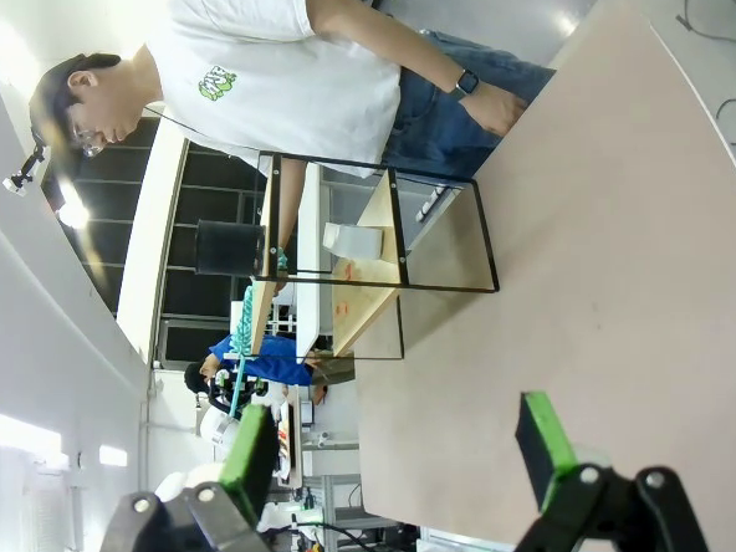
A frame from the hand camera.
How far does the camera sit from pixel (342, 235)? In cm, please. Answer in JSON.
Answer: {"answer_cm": 68.8}
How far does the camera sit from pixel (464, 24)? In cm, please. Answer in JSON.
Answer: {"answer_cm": 243.2}
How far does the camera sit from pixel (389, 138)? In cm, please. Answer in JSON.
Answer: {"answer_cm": 85.0}
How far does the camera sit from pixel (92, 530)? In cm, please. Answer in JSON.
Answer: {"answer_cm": 289.0}
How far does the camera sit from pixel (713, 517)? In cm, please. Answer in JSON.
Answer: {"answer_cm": 25.9}
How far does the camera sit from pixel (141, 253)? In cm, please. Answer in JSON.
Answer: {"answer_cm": 529.0}
